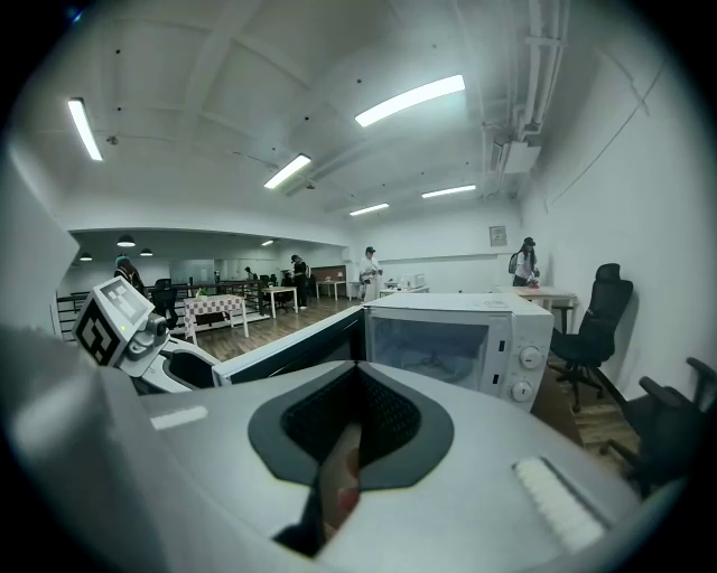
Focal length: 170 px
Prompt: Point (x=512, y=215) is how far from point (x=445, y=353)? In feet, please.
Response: That's roughly 17.1 feet.

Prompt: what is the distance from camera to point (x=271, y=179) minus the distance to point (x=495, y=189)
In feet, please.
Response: My estimate is -2.6 feet.

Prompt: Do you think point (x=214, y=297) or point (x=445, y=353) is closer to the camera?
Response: Point (x=445, y=353) is closest.

